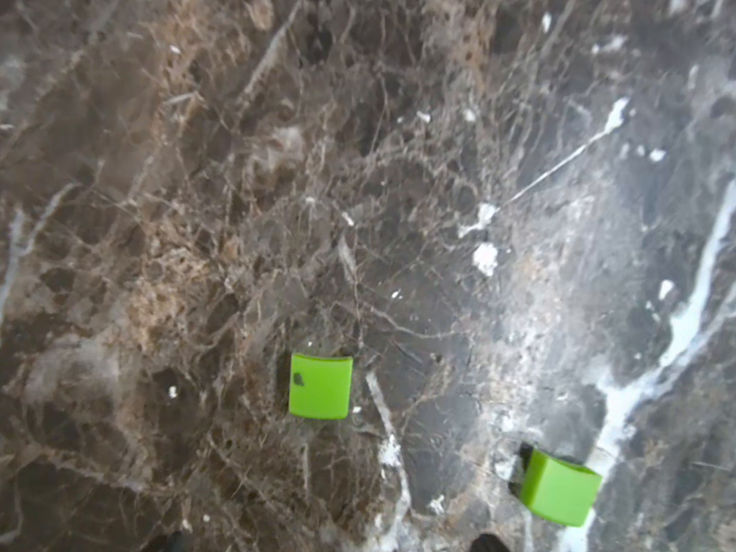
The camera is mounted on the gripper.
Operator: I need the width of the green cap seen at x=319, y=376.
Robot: 1.8 centimeters
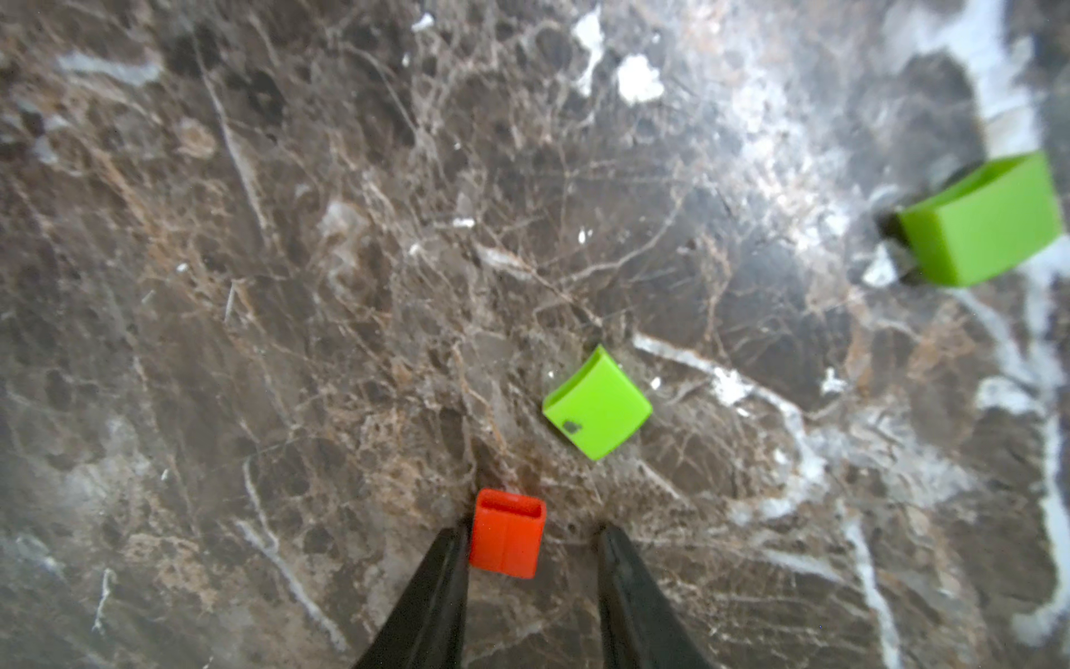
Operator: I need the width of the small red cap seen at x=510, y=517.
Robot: 1.7 centimeters
